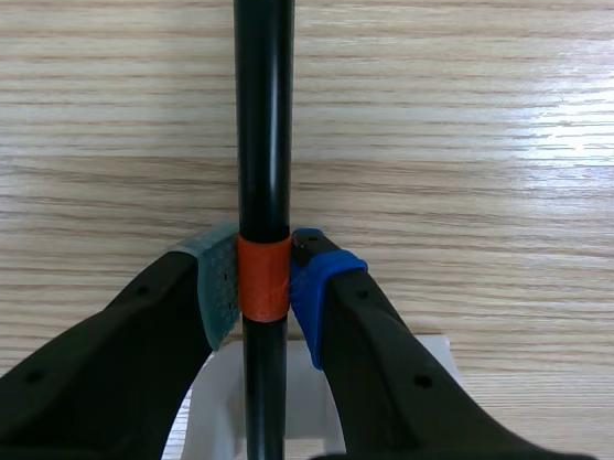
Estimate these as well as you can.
The camera's distance to the spot at pixel <114, 368> comes out to 68 millimeters.
The segment joining the spot at pixel <577, 313> and the spot at pixel <114, 368> has a length of 144 millimeters.
The camera's distance to the spot at pixel <310, 206> comes out to 123 millimeters.
The scene depth at the spot at pixel <278, 86> is 86 millimeters.
Along the camera's viewing axis, the spot at pixel <577, 313> is 144 millimeters out.
